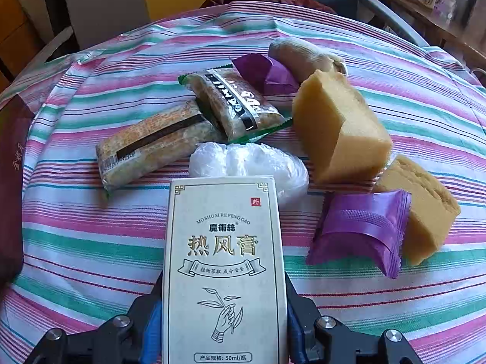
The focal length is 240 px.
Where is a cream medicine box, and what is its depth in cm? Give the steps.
Position in the image: (223, 275)
Endpoints: (162, 283), (284, 281)
Span in pixels = sqrt((284 - 162)^2 + (283 - 281)^2) = 122 px
Actual span: about 5.1 cm
Depth = focal length * actual span / span in pixels = 240 * 5.1 / 122 = 10.0 cm
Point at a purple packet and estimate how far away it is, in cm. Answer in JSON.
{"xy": [261, 71], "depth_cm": 17.5}
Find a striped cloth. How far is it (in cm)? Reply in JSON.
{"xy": [93, 249], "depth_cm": 16.1}
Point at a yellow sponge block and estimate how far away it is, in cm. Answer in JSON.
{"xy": [346, 143], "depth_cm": 12.5}
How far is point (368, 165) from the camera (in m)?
0.14
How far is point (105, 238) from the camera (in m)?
0.16
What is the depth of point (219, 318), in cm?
8.7
